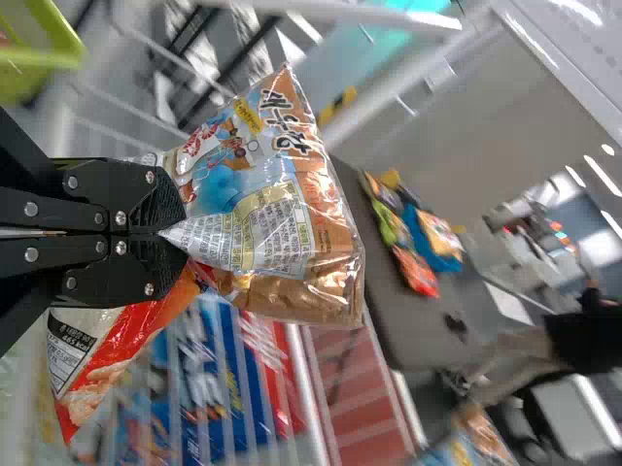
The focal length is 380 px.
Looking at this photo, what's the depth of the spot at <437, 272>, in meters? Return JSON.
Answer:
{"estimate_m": 1.51}
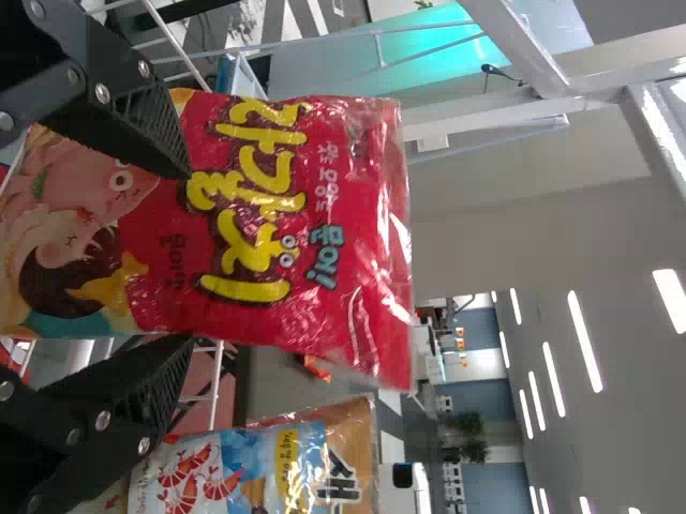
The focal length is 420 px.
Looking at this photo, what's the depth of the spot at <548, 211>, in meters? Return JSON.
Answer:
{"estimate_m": 1.46}
